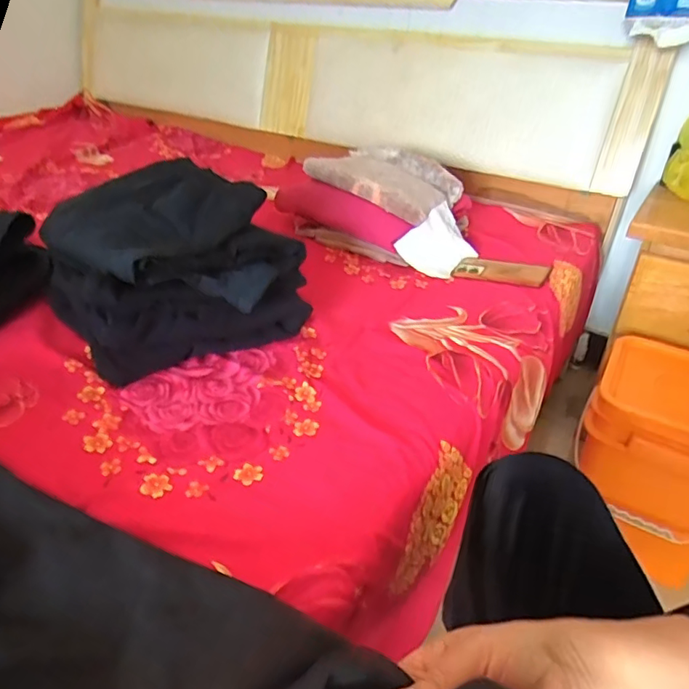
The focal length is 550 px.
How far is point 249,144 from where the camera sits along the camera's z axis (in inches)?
64.61

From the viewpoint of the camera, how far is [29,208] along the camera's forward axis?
4.010ft

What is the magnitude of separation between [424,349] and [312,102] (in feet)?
3.077

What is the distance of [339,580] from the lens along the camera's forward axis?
459 millimetres

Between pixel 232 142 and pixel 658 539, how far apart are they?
1.484 m

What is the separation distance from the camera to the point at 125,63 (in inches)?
68.19

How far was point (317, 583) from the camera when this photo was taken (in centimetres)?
44.8

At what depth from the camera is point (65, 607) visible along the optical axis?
0.405 metres

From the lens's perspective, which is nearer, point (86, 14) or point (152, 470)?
point (152, 470)

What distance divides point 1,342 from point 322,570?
548 millimetres

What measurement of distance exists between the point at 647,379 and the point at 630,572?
0.489 metres

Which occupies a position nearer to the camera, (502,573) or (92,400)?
(502,573)

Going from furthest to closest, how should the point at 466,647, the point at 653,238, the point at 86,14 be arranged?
the point at 86,14
the point at 653,238
the point at 466,647

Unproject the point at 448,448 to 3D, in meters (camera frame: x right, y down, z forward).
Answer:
(0.114, 0.114, 0.603)

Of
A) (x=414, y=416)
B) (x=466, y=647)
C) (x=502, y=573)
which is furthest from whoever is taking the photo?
(x=414, y=416)

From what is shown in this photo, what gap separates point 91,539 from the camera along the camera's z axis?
465mm

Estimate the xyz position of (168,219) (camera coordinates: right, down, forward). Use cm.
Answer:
(-24.1, -17.1, 75.0)

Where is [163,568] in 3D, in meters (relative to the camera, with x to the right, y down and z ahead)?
(-0.143, 0.177, 0.432)

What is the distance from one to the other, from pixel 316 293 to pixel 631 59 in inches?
27.95

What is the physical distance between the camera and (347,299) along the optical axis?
922mm

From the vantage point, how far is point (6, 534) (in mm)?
458

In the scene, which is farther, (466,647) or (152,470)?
(152,470)

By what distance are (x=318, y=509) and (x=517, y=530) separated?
184mm
